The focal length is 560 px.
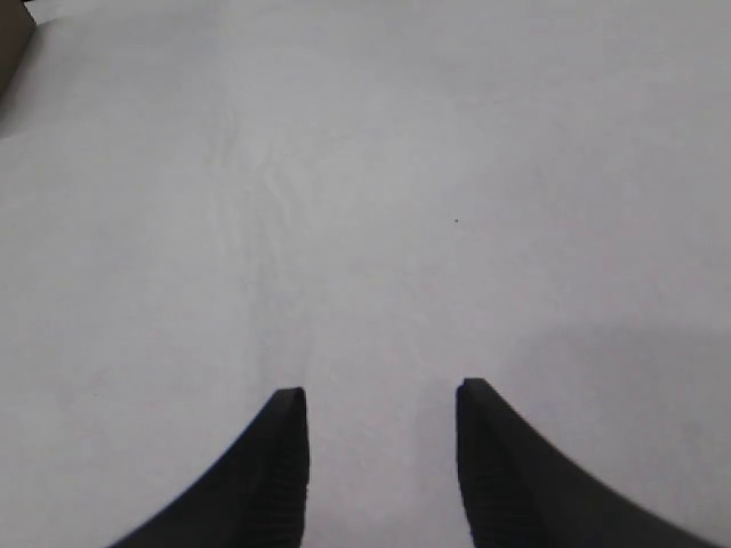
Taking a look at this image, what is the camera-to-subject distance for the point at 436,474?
0.192 meters

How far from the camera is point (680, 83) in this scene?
28.7cm

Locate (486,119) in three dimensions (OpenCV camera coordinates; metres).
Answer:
(0.061, -0.069, 0.297)

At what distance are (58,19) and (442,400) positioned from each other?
1.462 feet

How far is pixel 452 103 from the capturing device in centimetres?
30.9

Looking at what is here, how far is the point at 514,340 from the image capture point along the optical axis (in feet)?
0.712

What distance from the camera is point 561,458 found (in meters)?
0.084

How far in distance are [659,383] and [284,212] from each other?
0.179 meters

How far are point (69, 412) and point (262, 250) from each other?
0.105m

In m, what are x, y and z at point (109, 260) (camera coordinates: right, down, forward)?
(-0.132, 0.006, 0.282)

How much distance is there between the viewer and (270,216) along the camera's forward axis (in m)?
0.281

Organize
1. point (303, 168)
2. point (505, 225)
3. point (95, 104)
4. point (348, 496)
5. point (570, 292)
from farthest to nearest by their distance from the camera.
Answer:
point (95, 104) → point (303, 168) → point (505, 225) → point (570, 292) → point (348, 496)

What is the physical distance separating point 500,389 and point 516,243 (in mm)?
69

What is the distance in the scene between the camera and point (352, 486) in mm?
194

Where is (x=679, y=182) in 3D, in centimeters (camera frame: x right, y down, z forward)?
(13.7, -2.9, 24.9)

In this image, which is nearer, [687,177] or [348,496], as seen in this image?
[348,496]

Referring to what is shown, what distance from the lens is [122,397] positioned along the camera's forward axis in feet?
0.761

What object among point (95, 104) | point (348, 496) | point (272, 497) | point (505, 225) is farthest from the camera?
point (95, 104)

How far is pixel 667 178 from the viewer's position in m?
0.252

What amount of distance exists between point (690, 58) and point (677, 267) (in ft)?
0.454

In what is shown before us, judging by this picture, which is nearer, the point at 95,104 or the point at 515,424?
the point at 515,424

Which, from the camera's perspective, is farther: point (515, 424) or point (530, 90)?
point (530, 90)

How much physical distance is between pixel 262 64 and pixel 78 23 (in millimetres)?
190
